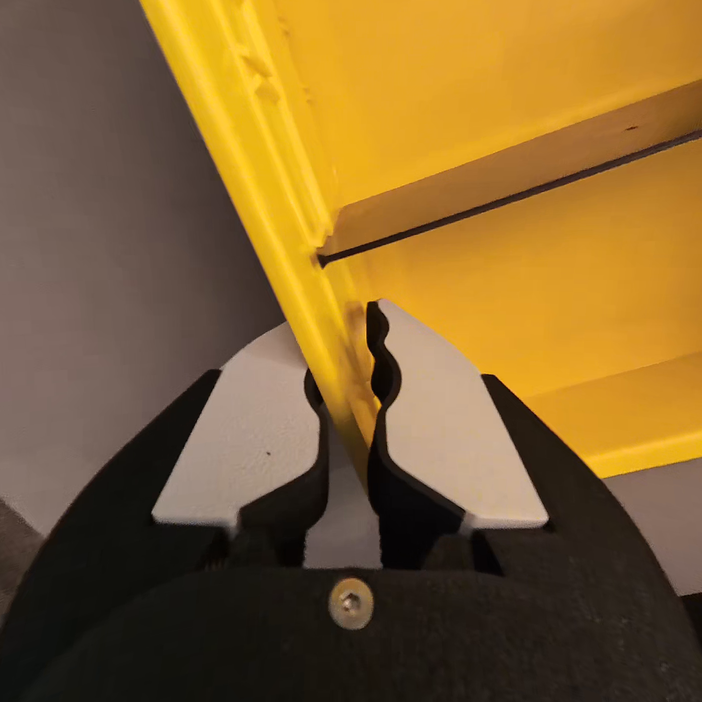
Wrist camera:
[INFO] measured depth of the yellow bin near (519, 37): 13.6 cm
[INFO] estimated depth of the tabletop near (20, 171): 16.7 cm
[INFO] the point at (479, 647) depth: 4.7 cm
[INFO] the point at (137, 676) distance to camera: 4.5 cm
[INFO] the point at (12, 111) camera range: 15.6 cm
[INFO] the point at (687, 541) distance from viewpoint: 27.9 cm
